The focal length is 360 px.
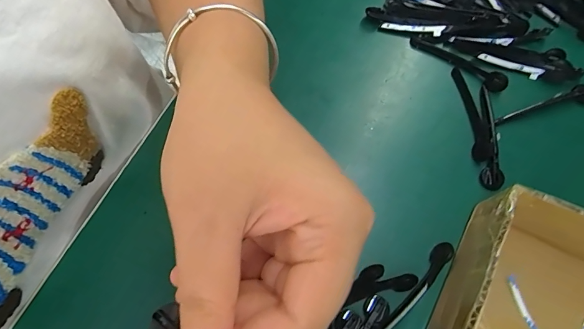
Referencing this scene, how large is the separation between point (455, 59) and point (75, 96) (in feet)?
0.814

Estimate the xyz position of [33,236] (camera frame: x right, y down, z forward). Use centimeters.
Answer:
(-15.2, 4.2, 21.0)

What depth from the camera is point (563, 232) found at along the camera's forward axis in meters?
0.196

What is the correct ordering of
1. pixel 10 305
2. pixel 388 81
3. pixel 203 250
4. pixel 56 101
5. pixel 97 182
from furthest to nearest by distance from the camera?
pixel 388 81 > pixel 97 182 > pixel 10 305 > pixel 56 101 > pixel 203 250

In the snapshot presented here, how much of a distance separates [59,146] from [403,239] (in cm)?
20.5

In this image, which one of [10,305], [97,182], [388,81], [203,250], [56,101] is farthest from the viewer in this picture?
[388,81]

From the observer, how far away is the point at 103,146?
0.734 feet

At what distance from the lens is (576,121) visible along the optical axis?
0.810ft

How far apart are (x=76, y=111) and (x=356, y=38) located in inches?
7.95

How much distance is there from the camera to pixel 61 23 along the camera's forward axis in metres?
0.170

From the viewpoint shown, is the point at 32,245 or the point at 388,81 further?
the point at 388,81

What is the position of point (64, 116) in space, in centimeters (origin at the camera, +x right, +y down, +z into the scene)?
(-11.6, -2.4, 18.2)

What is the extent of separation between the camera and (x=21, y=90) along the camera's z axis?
161 millimetres

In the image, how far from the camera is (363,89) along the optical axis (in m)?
0.266

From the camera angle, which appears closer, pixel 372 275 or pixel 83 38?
pixel 83 38

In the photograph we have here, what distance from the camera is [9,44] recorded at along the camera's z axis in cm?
15.2

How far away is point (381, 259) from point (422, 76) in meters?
0.137

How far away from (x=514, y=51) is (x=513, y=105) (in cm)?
4.2

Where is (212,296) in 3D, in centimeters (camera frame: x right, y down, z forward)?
(-2.5, 4.2, 11.3)

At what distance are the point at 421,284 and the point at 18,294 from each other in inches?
9.30

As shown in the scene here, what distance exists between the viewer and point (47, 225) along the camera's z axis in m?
0.214

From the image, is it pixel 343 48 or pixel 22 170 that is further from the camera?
pixel 343 48

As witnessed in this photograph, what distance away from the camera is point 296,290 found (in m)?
0.120
